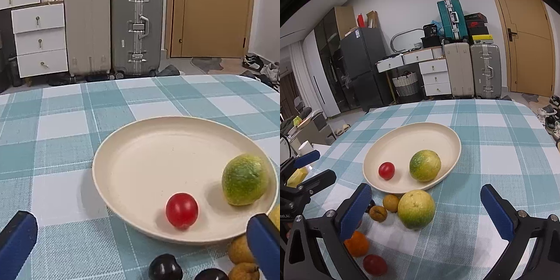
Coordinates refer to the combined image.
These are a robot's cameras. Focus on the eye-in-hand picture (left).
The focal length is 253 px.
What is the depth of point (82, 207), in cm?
27.2
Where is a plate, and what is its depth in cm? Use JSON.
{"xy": [132, 146], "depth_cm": 35.2}
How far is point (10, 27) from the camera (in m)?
1.639
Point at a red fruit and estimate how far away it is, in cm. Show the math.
Pixel: (180, 210)
Edge pixels: (170, 197), (194, 223)
Apparent size = √((194 - 170)² + (223 - 197)²) = 35 px
True size ≈ 3.5 cm
Distance from the camera = focal length × true size / apparent size = 253 × 3.5 / 35 = 25.3 cm
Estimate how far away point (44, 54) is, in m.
1.720
